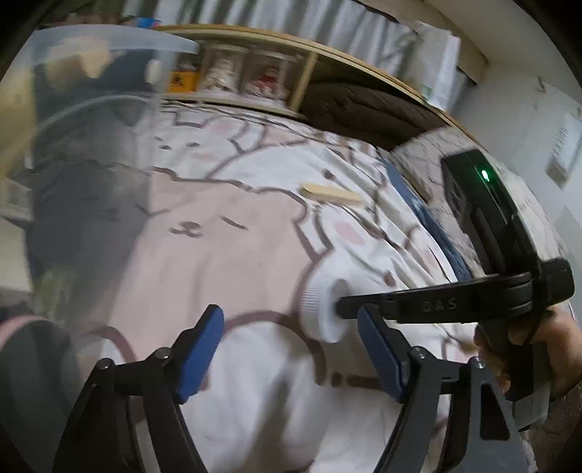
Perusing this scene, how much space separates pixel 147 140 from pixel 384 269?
0.313m

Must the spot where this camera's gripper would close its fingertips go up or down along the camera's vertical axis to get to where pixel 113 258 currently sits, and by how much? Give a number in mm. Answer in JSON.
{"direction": "up", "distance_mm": 27}

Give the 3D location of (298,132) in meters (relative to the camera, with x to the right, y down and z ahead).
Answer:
(0.025, -0.301, 0.517)

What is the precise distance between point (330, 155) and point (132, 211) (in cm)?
42.7

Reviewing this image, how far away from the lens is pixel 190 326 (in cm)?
16.1

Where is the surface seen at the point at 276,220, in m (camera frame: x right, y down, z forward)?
(-0.016, -0.039, 0.294)

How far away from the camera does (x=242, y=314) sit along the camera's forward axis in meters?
0.184

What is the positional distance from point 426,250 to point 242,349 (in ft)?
1.082

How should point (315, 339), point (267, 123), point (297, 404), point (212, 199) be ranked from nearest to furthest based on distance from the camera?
1. point (297, 404)
2. point (315, 339)
3. point (212, 199)
4. point (267, 123)

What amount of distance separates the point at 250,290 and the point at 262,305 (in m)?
0.019

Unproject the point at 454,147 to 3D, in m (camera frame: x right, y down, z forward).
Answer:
(0.550, -0.339, 0.534)

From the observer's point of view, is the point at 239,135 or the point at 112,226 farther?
the point at 239,135

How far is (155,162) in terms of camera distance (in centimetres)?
29.9

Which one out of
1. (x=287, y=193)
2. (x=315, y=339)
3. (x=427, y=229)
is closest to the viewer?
(x=315, y=339)

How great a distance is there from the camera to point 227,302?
0.188 meters

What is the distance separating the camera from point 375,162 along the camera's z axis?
1.770ft

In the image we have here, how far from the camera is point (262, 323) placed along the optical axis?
184 millimetres

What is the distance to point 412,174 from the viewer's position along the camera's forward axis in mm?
610

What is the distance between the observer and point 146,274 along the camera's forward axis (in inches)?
7.05

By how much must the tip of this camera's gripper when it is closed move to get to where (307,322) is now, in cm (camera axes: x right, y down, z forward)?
(1.6, 2.7, 5.5)

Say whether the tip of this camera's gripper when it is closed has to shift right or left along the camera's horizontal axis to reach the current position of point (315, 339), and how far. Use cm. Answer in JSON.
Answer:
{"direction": "right", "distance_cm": 2.4}

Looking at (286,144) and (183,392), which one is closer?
(183,392)

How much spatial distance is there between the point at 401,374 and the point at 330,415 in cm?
11.5

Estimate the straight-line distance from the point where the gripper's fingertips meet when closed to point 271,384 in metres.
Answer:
0.071

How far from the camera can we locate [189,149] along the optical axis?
13.76 inches

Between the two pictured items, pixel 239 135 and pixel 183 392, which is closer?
pixel 183 392

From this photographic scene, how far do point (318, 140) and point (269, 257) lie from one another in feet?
1.342
